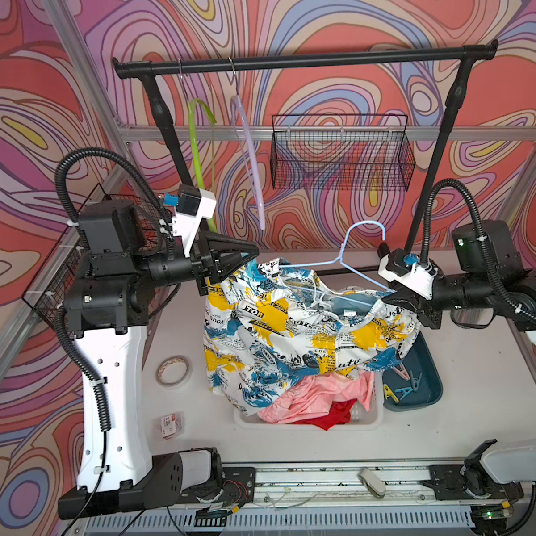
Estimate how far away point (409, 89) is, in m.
0.854
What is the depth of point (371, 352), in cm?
71.5
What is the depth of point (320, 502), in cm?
72.7
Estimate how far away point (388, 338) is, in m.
0.676
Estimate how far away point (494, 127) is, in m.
0.920
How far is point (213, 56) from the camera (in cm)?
78.8
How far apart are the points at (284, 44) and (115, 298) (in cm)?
72.5
